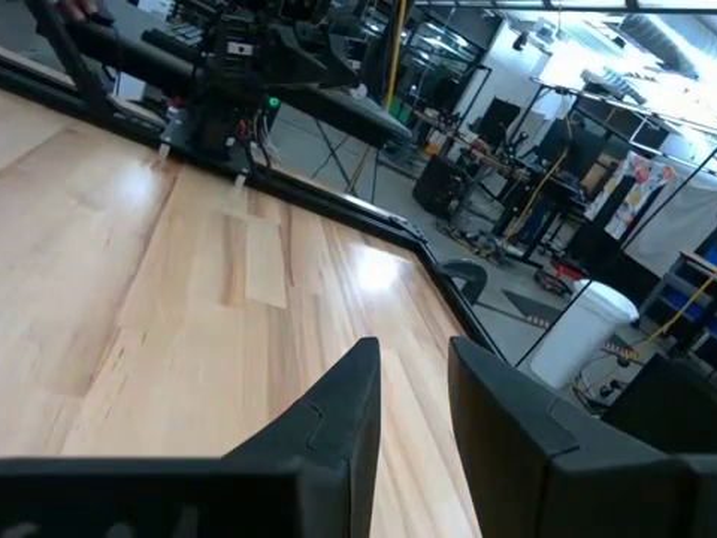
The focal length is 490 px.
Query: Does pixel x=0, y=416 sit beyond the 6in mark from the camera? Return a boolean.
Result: True
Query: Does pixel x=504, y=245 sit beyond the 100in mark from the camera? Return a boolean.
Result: True
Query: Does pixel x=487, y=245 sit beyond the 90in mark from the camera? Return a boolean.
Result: True
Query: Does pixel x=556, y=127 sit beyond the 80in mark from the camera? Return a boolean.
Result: True
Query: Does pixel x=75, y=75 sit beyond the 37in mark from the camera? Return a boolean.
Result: False
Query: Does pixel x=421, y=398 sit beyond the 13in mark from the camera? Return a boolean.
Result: True
